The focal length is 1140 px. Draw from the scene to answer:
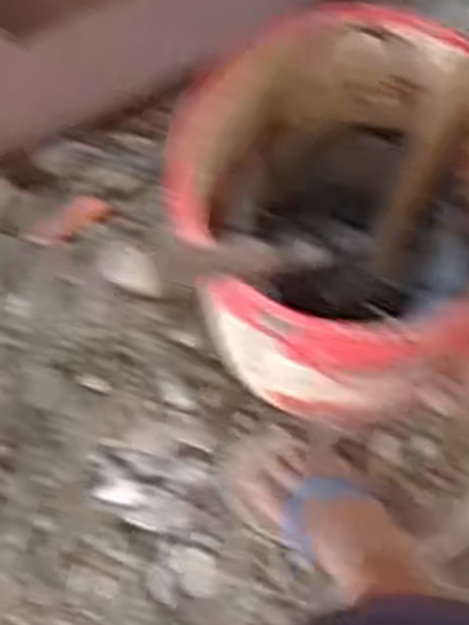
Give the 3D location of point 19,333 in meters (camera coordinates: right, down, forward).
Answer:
(-0.230, 0.020, 1.269)

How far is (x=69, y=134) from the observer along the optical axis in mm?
1349

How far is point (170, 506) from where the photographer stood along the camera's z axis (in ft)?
4.161

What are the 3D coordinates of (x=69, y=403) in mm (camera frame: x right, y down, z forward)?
(-171, 94, 1237)

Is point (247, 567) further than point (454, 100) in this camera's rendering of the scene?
Yes

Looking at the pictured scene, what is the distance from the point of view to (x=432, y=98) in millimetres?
1036

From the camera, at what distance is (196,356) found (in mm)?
1258

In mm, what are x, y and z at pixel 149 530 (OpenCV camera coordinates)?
(-88, 231, 1260)

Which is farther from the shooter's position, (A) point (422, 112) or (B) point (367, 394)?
(B) point (367, 394)

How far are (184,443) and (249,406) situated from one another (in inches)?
3.16

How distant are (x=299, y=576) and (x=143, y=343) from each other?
30.7 centimetres

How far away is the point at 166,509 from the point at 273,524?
11.7 cm

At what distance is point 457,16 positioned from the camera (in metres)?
1.323

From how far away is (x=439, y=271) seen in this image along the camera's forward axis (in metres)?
1.174

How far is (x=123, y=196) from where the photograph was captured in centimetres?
135.3

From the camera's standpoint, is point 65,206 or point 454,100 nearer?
point 454,100

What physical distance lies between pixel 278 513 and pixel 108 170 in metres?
0.440

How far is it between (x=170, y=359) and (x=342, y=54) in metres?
0.386

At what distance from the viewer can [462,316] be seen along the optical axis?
102.0 centimetres

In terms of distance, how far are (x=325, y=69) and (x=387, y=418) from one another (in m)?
0.391

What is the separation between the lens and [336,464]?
1.233 m
